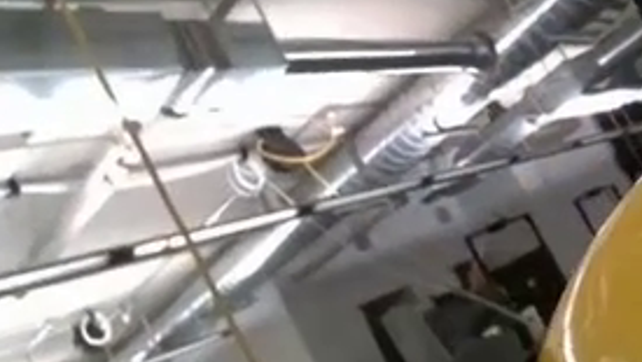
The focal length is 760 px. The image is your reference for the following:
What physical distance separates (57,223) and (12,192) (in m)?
0.255

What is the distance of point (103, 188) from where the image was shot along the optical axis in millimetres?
3989

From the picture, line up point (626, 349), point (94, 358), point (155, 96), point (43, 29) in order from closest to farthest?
point (626, 349), point (43, 29), point (155, 96), point (94, 358)

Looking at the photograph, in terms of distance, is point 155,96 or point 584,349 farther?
point 155,96

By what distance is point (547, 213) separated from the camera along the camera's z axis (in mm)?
5364

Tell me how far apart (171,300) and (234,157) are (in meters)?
1.344

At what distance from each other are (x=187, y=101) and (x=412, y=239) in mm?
2551

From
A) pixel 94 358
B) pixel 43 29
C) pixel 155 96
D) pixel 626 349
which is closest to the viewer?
pixel 626 349

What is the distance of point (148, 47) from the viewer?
3.274 meters

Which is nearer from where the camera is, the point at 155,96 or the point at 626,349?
the point at 626,349

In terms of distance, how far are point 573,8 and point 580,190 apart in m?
1.566

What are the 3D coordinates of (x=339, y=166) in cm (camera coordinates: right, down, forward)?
(14.1, -8.9, 506.2)

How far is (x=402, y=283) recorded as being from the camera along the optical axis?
18.252 ft

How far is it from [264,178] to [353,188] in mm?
589

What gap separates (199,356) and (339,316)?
40.33 inches

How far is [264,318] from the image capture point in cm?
593.2

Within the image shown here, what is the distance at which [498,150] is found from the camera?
5.369 m

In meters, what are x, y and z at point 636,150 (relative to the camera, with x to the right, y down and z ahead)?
(2.368, -0.236, 5.399)

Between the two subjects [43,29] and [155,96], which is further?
[155,96]

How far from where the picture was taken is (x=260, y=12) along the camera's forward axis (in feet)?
12.400

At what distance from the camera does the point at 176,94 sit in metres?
3.489

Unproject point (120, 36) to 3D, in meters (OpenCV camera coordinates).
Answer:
(-0.768, -0.566, 3.210)

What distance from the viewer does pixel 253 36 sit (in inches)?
144.04
